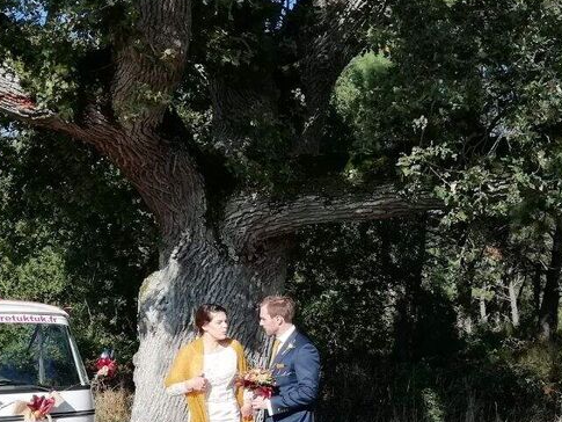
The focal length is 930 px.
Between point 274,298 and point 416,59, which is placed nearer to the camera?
point 274,298

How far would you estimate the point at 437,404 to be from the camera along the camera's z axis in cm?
1632

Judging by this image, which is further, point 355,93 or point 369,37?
point 355,93

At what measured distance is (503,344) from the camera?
17791 millimetres

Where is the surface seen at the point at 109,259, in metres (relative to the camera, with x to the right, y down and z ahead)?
(-3.12, 0.89, 17.11)

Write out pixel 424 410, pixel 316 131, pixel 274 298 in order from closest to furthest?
pixel 274 298, pixel 316 131, pixel 424 410

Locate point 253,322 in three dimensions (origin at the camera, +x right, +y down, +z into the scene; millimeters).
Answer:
(-328, 1325, 10928)

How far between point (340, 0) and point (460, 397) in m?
7.87

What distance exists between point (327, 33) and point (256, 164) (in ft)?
7.80

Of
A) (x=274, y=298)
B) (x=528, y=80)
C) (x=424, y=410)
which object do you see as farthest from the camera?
(x=424, y=410)

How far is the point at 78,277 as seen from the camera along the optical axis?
1792 centimetres

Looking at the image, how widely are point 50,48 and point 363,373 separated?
10318 mm

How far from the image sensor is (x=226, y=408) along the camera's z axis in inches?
291

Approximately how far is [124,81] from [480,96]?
3.60m

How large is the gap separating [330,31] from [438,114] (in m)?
2.62

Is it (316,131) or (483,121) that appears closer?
(483,121)

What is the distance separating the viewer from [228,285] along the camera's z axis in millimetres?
10797

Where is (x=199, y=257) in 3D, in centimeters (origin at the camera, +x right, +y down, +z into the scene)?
(-94, 56, 1091)

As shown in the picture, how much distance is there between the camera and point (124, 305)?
59.1 ft

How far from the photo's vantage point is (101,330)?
59.8 ft

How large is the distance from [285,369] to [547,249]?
12850mm

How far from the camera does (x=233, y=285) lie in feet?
35.5

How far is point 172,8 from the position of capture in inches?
351
